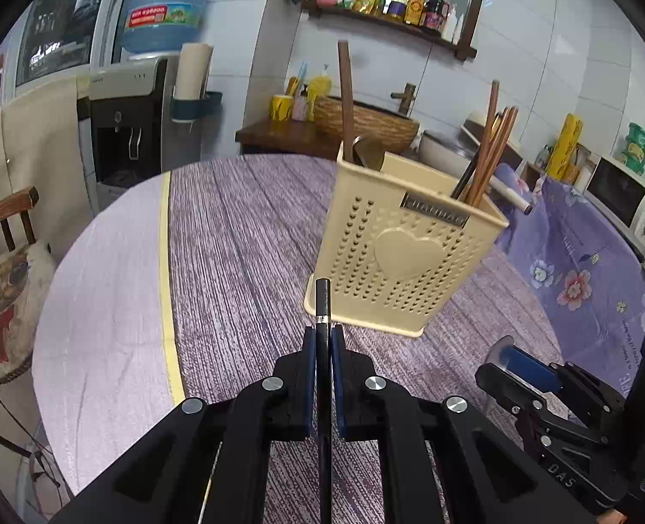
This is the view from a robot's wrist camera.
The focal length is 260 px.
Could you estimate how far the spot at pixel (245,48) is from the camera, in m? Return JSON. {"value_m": 0.593}
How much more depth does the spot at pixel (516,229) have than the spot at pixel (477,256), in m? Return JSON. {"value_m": 0.485}
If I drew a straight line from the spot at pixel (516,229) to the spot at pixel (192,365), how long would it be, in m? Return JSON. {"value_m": 0.897}
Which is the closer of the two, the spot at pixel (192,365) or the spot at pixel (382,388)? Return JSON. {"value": "spot at pixel (382,388)"}
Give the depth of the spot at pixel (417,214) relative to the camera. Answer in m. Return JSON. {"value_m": 0.171}
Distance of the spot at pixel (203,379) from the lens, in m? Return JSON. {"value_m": 0.177}
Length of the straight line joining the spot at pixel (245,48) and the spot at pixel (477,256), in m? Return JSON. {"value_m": 0.866}
